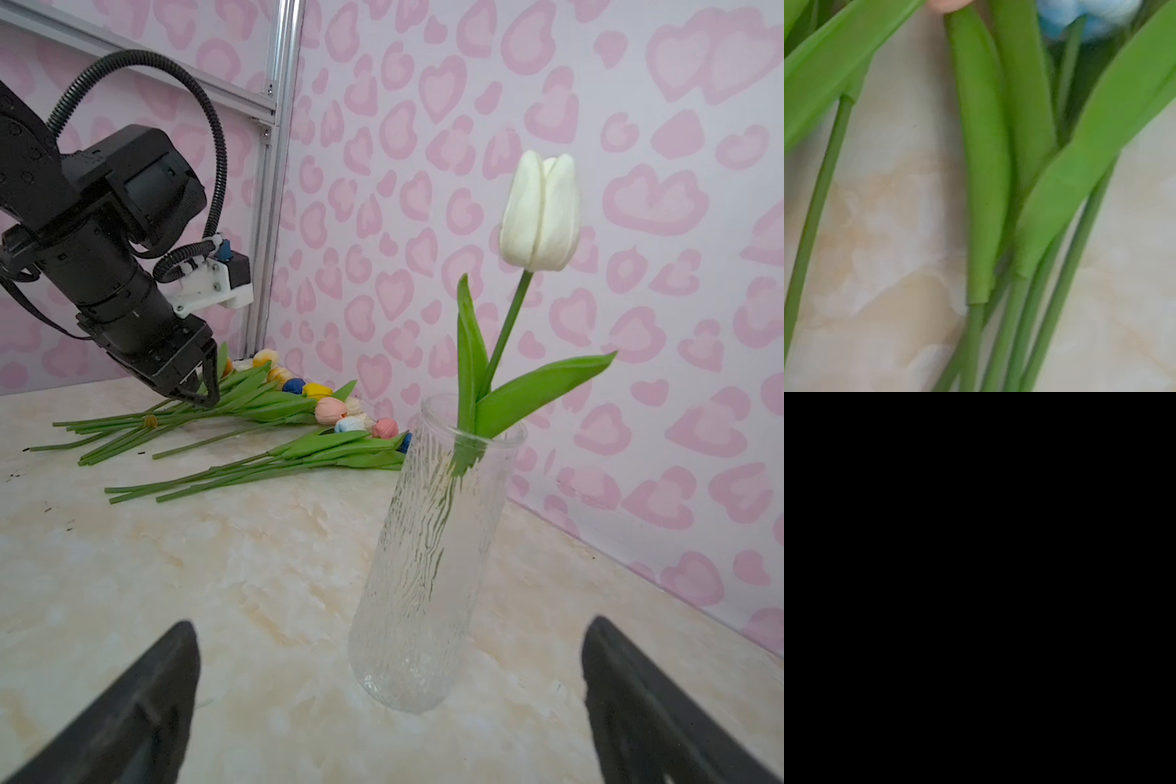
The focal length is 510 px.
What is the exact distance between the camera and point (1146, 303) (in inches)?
8.11

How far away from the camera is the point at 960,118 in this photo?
21.0cm

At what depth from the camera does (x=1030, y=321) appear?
0.178 metres

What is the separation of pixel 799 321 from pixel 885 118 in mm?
81

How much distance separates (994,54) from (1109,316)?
9.7cm

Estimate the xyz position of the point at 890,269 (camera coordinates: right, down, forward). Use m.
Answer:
(-0.033, 0.025, 0.182)

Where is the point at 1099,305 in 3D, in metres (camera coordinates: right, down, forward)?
(0.040, 0.038, 0.201)

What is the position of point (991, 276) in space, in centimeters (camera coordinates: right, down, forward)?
(0.2, 2.5, 17.4)

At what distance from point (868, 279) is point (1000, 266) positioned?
4.6 centimetres

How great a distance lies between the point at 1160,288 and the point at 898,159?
0.343 ft

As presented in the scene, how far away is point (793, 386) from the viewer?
0.159m

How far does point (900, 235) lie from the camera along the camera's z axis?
188 mm

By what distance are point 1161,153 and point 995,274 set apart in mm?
85

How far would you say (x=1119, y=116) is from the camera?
183 millimetres

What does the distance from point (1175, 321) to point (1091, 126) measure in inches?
3.01

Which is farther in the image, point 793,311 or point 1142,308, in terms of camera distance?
point 1142,308

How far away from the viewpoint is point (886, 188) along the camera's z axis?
0.192 m

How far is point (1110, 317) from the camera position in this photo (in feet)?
0.657

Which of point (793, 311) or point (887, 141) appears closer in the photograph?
point (793, 311)

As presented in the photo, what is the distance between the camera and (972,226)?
178 mm
